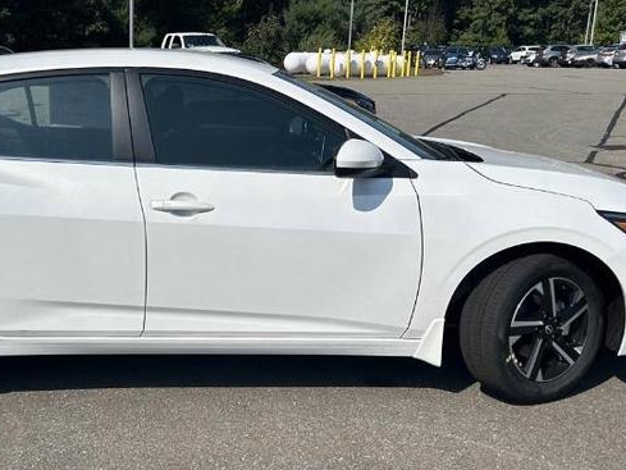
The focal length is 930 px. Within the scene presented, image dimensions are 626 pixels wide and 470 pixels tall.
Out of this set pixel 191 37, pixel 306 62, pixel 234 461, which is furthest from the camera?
pixel 306 62

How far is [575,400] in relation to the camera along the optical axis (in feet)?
14.9

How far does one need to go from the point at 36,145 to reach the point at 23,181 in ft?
0.66

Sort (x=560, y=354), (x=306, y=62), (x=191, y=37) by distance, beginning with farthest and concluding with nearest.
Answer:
(x=306, y=62) → (x=191, y=37) → (x=560, y=354)

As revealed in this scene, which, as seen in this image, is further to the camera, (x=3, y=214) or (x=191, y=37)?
(x=191, y=37)

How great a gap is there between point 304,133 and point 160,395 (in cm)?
140

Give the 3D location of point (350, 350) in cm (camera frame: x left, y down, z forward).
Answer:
(-16, 52, 424)

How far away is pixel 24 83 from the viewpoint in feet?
13.4

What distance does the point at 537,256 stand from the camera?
4.30 metres

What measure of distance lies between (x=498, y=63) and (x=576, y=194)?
250ft

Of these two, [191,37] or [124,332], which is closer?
[124,332]

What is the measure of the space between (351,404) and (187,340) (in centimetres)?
84

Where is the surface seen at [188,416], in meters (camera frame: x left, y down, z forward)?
(0.56, 0.82, 4.13)

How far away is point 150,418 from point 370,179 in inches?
56.7

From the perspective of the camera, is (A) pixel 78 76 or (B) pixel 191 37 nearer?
(A) pixel 78 76

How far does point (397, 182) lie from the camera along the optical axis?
13.7 feet

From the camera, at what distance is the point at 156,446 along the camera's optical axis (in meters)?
3.81

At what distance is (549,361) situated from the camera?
4.43 metres

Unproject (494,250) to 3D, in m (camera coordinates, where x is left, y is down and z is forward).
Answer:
(-0.79, 0.07, 4.22)

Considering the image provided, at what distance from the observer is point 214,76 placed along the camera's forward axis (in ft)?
13.7

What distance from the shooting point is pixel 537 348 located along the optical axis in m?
4.36

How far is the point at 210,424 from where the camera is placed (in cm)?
405

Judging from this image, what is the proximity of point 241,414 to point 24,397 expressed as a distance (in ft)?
3.41
